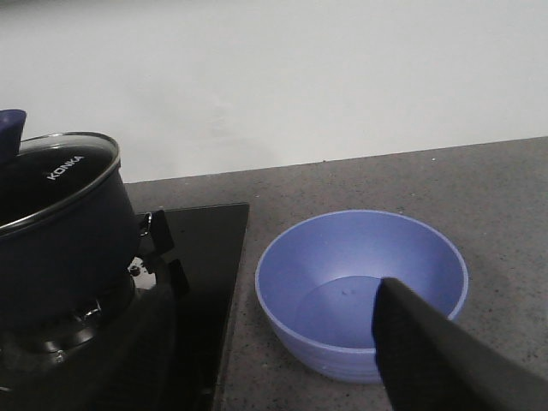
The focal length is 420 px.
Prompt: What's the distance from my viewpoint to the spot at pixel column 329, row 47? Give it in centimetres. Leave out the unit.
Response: 53

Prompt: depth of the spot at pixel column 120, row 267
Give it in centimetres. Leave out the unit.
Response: 34

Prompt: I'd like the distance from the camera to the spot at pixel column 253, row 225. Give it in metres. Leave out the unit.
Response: 0.50

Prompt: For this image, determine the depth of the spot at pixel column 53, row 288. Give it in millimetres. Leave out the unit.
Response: 303

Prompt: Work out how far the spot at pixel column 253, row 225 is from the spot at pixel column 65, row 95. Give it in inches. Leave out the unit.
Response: 12

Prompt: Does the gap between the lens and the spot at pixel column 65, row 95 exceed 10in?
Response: Yep.

